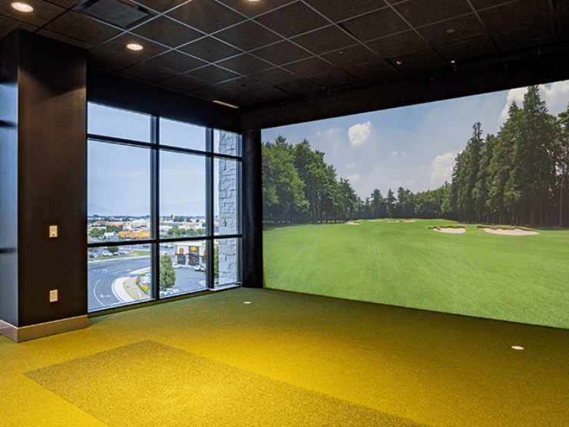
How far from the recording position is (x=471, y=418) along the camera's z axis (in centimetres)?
278

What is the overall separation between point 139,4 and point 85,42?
3.99ft

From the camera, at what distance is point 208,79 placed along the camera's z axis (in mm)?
5997

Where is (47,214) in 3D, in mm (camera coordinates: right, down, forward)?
(-2526, 9, 4606)

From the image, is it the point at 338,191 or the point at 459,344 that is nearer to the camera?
the point at 459,344

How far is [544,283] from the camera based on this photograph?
5150 mm

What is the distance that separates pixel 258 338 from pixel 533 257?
345 centimetres

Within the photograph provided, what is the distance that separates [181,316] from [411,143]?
4.04m

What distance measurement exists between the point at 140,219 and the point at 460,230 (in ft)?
14.7

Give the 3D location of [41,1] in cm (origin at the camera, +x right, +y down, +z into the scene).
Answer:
(-212, -185, 376)

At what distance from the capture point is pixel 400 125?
6494 mm

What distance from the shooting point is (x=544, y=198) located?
5251 millimetres

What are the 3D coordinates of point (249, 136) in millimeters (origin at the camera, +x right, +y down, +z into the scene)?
(-619, -1377, 7757)

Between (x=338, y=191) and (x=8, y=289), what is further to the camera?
(x=338, y=191)

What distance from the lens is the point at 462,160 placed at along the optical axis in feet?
19.3

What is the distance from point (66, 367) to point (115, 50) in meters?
3.38

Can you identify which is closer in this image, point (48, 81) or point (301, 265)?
point (48, 81)

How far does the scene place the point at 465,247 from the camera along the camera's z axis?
5865 millimetres

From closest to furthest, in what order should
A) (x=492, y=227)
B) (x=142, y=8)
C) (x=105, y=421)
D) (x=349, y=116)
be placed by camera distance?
1. (x=105, y=421)
2. (x=142, y=8)
3. (x=492, y=227)
4. (x=349, y=116)

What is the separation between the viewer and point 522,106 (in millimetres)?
5361

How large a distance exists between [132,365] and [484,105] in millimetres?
5130

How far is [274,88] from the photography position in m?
6.48

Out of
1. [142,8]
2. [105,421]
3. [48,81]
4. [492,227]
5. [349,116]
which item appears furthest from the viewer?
[349,116]
